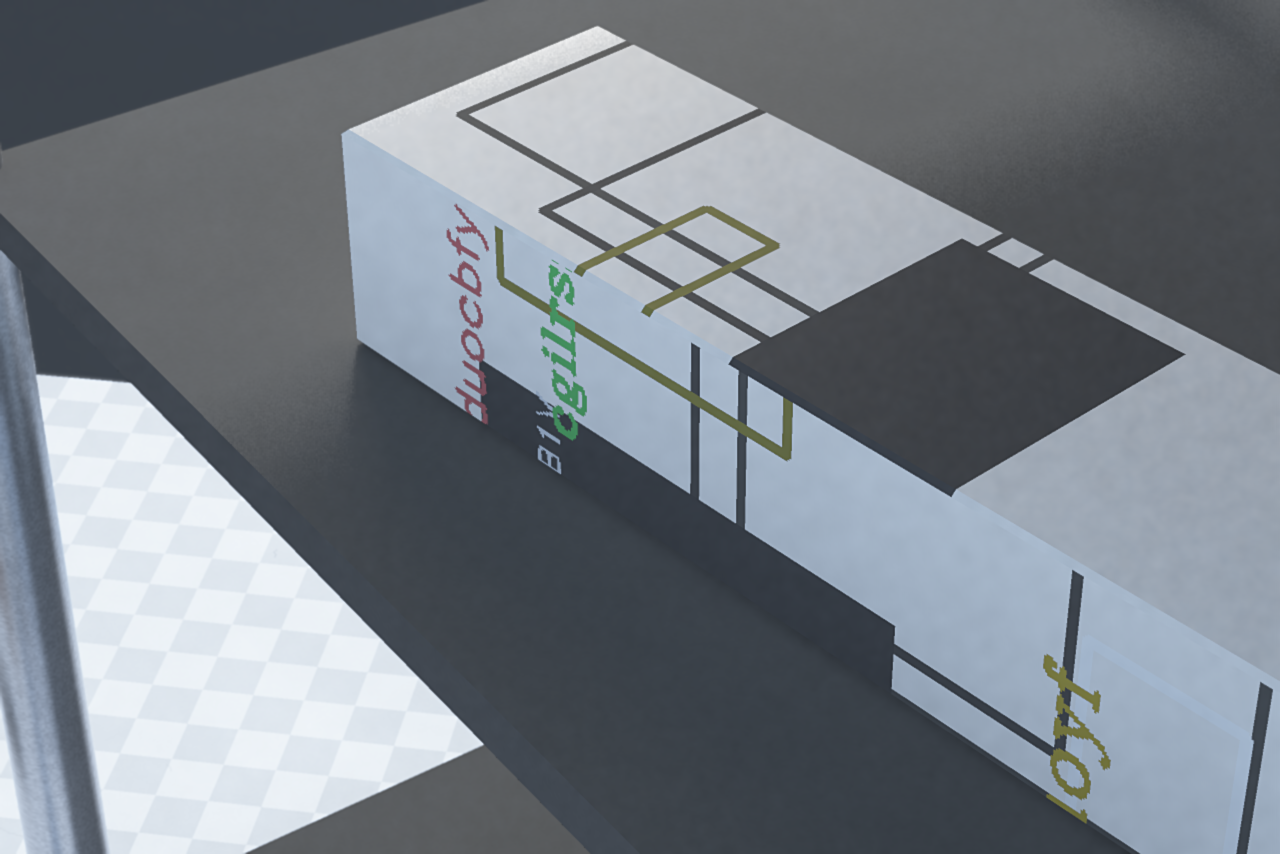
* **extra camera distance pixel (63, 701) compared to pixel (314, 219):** 3.0 inches
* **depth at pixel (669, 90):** 16.7 inches
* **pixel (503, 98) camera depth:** 16.6 inches
